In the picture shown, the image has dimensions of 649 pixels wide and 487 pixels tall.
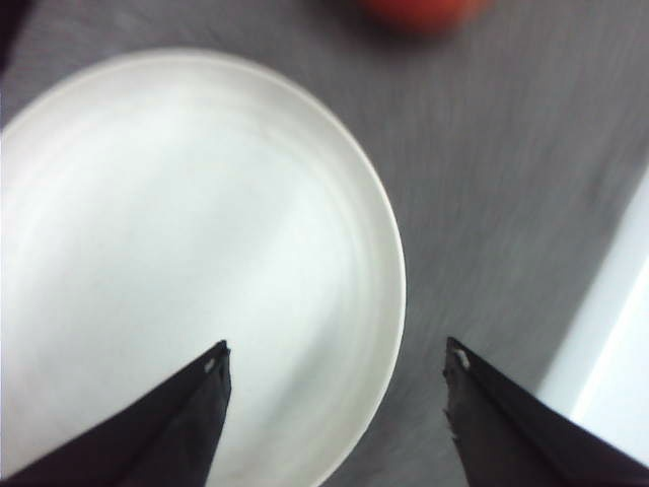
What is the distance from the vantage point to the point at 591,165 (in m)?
0.218

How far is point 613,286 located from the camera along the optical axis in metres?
0.210

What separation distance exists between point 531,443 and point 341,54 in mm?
199

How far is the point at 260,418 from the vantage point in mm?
209

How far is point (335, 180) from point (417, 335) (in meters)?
0.083

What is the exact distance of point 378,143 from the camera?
0.736ft

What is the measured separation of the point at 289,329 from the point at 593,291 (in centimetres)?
14.0

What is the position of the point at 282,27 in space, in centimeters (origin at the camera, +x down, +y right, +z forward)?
(-10.8, -2.8, 23.2)

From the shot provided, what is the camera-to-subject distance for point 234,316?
21.6cm

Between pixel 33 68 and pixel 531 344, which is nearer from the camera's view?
pixel 531 344

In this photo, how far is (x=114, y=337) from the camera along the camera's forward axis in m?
0.216

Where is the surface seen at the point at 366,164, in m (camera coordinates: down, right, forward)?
(-0.037, 0.014, 0.220)

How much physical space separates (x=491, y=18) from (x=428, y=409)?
19.0 cm

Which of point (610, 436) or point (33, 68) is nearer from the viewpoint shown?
point (610, 436)

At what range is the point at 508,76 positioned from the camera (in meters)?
0.224

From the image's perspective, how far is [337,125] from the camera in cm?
22.0

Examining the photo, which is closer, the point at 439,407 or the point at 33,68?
the point at 439,407

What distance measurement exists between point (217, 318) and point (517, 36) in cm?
19.9

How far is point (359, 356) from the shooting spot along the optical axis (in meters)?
0.212

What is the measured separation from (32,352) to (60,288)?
31mm

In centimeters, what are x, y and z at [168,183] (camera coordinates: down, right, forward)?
(-2.9, -8.2, 22.6)
